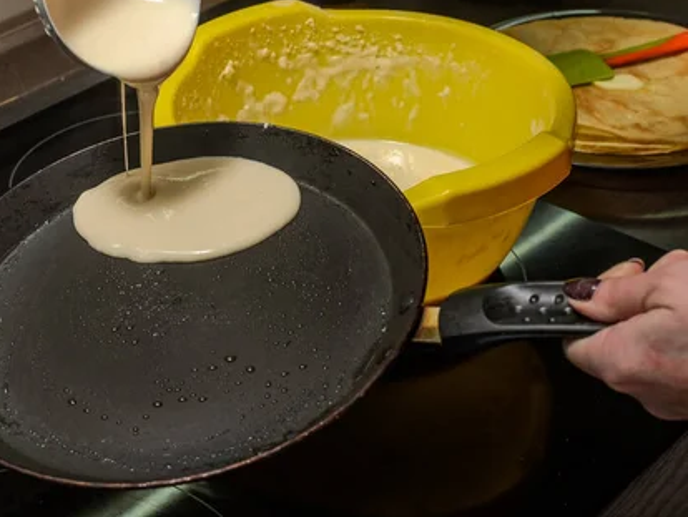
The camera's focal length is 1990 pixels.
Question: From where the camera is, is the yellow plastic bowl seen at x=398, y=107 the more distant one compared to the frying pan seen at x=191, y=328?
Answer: Yes

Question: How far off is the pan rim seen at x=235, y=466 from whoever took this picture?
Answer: 85.9cm

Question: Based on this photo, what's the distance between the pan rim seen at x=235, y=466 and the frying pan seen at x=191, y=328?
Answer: 11.5cm

